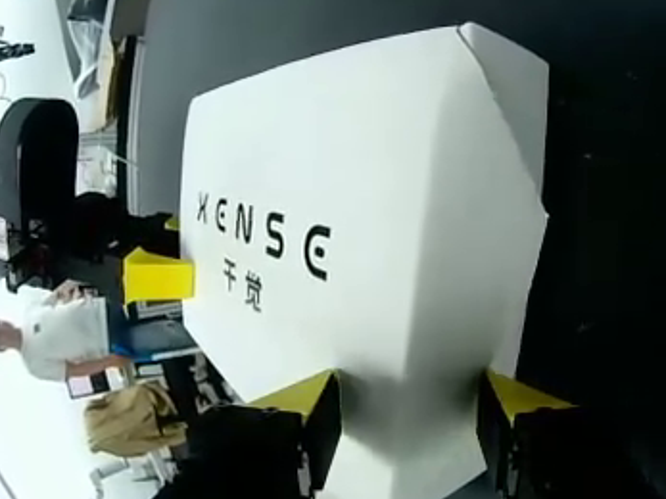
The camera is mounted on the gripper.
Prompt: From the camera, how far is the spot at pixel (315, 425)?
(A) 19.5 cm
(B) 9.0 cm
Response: B

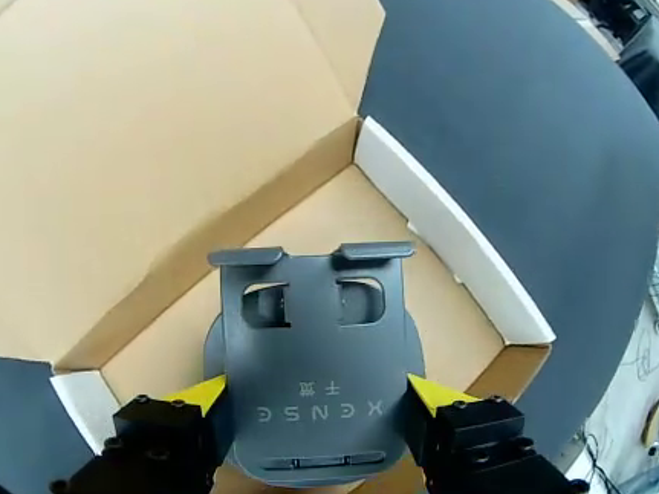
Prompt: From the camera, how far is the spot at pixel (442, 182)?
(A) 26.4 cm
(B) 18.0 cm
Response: B

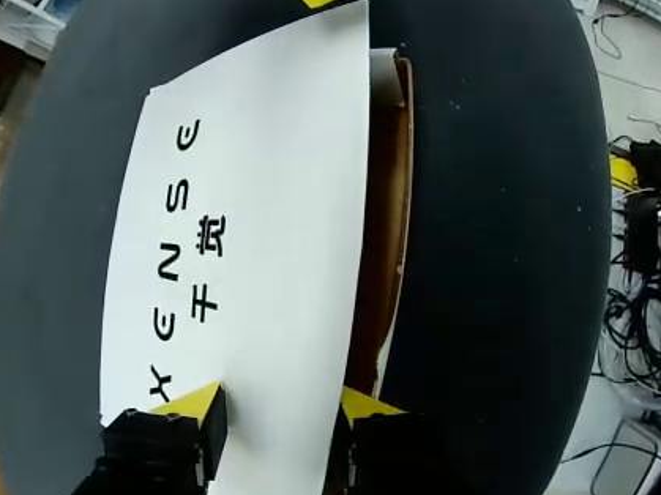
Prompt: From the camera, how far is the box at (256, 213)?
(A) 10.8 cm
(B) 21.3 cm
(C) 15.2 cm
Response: A

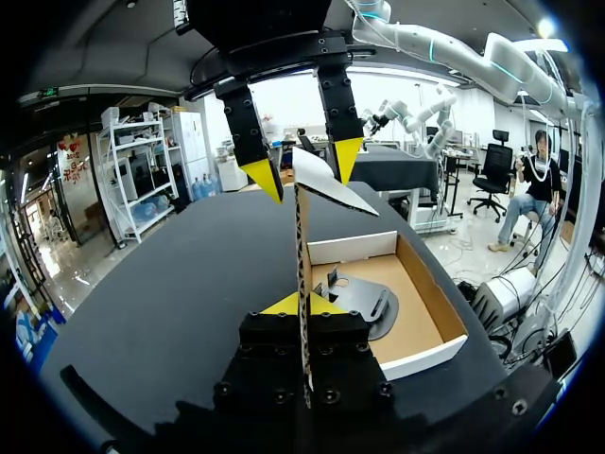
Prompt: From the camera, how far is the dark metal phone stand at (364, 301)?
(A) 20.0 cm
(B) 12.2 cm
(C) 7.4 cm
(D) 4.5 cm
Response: A

